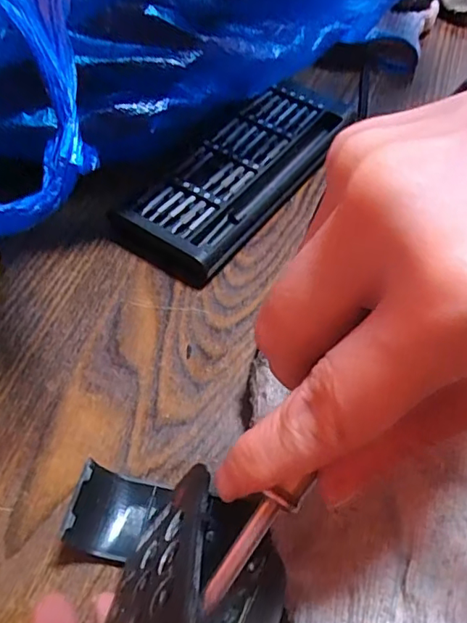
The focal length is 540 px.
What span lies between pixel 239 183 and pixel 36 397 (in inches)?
5.91

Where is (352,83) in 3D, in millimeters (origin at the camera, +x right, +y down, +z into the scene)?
(82, -156, 375)

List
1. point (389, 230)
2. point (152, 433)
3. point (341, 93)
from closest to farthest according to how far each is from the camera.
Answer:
point (389, 230)
point (152, 433)
point (341, 93)

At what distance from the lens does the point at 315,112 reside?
32.8 centimetres

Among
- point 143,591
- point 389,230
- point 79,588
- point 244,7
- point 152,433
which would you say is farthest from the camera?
point 244,7

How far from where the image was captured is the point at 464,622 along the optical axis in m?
0.17

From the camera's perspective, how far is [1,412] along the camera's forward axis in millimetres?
234

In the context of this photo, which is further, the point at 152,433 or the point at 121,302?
the point at 121,302

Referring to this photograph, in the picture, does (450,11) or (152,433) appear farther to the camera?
(450,11)

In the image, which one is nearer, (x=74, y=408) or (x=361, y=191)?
(x=361, y=191)

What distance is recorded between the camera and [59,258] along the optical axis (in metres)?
0.28

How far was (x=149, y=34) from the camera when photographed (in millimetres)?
237

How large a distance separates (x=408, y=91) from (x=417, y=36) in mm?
38

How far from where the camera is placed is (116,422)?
23.2cm

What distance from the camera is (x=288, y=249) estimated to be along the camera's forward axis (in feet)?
0.94

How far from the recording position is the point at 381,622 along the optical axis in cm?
17.4

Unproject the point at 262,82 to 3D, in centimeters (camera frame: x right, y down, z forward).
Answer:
(1.5, -11.5, 27.7)

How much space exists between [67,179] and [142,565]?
0.11 meters

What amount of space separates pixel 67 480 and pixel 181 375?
0.06 metres

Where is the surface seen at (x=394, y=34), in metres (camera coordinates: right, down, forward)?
(0.109, -0.186, 0.367)

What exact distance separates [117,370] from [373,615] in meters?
0.14

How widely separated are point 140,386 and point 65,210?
119 millimetres

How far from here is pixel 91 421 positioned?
23.2 cm
